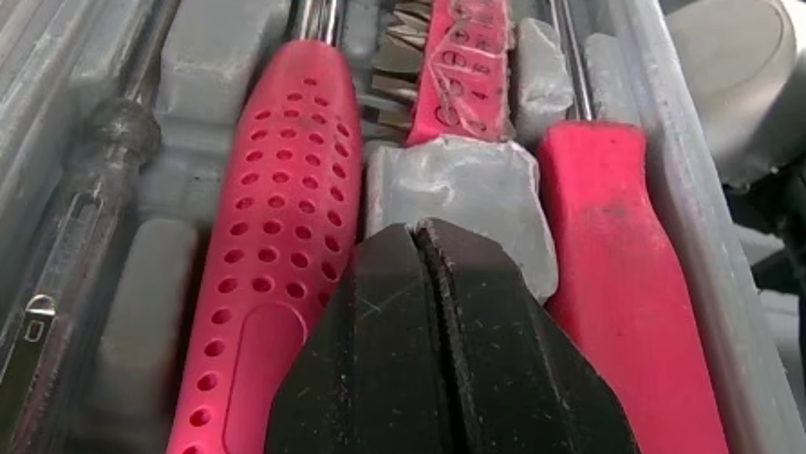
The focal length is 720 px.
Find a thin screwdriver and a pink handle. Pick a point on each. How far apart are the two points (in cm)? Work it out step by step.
Thin screwdriver: pixel (620, 301), depth ~ 10.5 cm
Pink handle: pixel (286, 219), depth ~ 10.4 cm
Difference across the image ~ 5.0 cm
Depth difference = 10.5 - 10.4 = 0.1 cm
Straight-line distance = sqrt(difference across the image**2 + depth difference**2) = sqrt(5.0**2 + 0.1**2) = 5.0 cm
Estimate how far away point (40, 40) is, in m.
0.120
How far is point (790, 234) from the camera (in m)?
0.274
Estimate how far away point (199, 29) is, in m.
0.132
